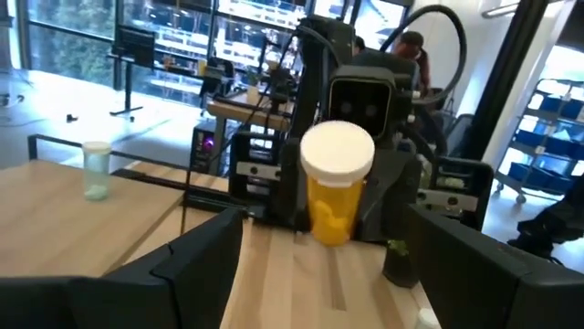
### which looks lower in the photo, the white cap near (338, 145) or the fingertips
The fingertips are lower in the photo.

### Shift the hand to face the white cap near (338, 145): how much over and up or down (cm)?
Move 0.6 centimetres to the right and 2.6 centimetres up.

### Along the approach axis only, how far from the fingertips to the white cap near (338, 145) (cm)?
The white cap near (338, 145): 0.8 centimetres.

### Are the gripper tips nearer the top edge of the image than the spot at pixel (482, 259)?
Yes.

